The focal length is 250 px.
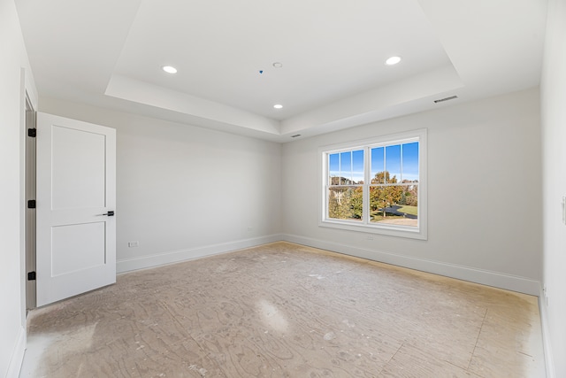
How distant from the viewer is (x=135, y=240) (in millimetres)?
4172

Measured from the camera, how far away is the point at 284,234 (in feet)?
21.2

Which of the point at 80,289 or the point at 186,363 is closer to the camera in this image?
the point at 186,363

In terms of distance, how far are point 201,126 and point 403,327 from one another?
14.8ft

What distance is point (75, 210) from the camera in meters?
3.09

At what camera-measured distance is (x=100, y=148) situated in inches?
132

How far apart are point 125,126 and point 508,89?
5.52m

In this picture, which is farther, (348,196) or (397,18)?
(348,196)

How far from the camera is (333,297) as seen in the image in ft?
10.1

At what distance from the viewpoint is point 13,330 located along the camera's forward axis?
1804 mm

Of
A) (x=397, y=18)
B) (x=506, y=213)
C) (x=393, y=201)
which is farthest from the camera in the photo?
(x=393, y=201)

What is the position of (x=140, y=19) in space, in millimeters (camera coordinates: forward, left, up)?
(2348, 1332, 1584)

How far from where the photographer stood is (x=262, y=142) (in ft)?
20.1

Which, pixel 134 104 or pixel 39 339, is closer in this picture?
pixel 39 339

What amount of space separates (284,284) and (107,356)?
6.72 feet

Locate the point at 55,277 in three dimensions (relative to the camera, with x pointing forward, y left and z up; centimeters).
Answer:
(291, 263, -102)

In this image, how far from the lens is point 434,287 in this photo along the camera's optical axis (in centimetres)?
336

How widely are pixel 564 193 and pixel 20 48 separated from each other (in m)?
3.93

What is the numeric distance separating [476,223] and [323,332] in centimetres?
282

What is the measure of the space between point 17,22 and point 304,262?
4392 millimetres

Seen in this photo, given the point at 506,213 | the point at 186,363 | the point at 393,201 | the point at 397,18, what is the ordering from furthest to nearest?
the point at 393,201 > the point at 506,213 > the point at 397,18 > the point at 186,363

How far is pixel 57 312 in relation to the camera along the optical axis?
8.86ft

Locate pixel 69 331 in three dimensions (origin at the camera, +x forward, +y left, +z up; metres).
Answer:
(2.32, 1.97, -1.31)
